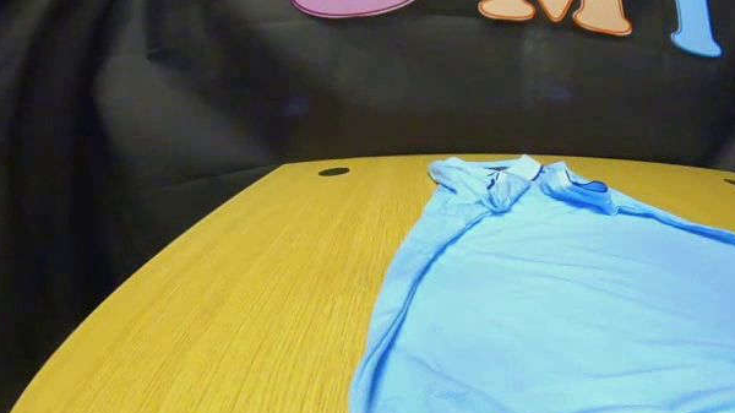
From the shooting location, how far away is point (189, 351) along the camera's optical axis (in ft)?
0.748

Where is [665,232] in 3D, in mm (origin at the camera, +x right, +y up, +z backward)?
(307, -14, -324)

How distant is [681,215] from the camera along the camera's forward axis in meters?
0.387

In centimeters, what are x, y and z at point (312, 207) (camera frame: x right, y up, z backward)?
(-6.9, 0.0, -49.4)

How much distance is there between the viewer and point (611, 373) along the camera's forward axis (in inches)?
6.15

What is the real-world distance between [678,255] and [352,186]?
42.8cm

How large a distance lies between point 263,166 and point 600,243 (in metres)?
0.651

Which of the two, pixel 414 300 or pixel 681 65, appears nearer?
pixel 414 300

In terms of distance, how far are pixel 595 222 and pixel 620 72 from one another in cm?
53.9

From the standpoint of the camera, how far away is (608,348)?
6.93 inches

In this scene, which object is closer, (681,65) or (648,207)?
(648,207)

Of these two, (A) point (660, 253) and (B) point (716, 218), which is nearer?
(A) point (660, 253)

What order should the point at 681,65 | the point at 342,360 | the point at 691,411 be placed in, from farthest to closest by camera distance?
the point at 681,65 > the point at 342,360 > the point at 691,411

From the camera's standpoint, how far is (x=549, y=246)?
31.4 cm

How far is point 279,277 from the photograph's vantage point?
319 mm

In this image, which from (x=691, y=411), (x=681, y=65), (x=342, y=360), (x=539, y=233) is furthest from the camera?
(x=681, y=65)

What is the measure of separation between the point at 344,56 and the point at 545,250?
0.595m

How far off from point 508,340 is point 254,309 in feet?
0.595

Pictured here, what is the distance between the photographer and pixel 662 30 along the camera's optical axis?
2.007ft

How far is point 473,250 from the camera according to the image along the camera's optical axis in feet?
1.058

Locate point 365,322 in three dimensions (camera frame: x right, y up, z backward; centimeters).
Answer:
(-0.3, -8.3, -24.1)

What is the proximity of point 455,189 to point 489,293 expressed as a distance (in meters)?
0.248

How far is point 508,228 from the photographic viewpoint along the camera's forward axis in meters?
0.364
